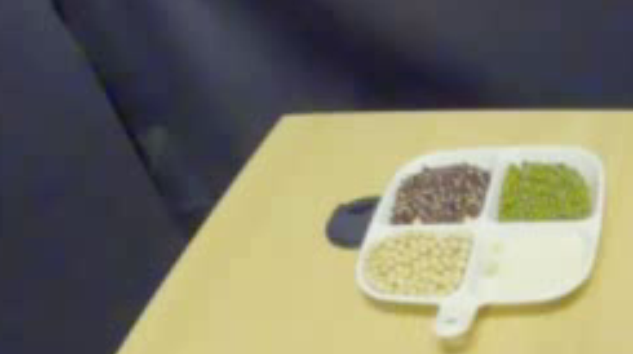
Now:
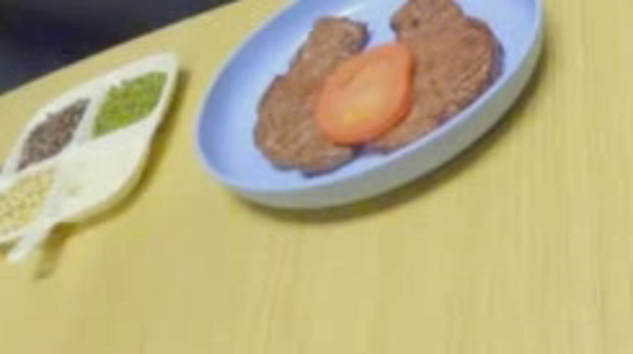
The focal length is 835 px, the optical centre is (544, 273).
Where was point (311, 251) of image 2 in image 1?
out of view
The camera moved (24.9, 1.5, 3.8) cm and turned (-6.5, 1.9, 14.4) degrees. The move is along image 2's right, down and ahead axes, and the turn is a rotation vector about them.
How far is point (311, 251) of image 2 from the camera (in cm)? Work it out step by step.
Match in image 1: out of view, so can't triangulate
Depth by eye ~ 39.2 cm
